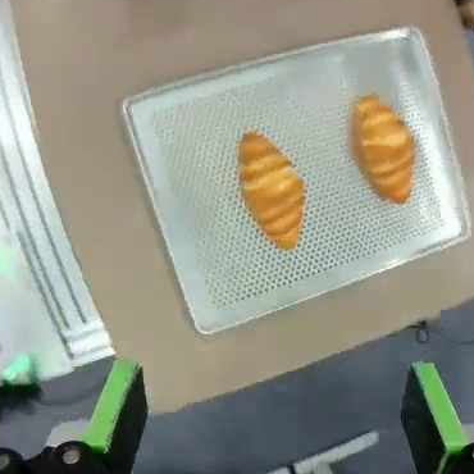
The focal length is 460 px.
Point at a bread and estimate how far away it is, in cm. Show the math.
Position in the image: (272, 186)
Endpoints: (241, 142), (299, 232)
Size in the image = sqrt((299 - 241)^2 + (232 - 142)^2) = 107 px
Real size ≈ 12.8 cm
Distance = focal length * real size / size in the image = 460 * 12.8 / 107 = 55.0 cm
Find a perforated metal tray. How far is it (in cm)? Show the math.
Position in the image: (295, 96)
Endpoints: (267, 58), (339, 286)
Size in the image = sqrt((339 - 267)^2 + (286 - 58)^2) = 239 px
Real size ≈ 30.7 cm
Distance = focal length * real size / size in the image = 460 * 30.7 / 239 = 59.1 cm
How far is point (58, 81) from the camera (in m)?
0.498
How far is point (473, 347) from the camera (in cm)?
176.7
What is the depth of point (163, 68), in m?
0.524
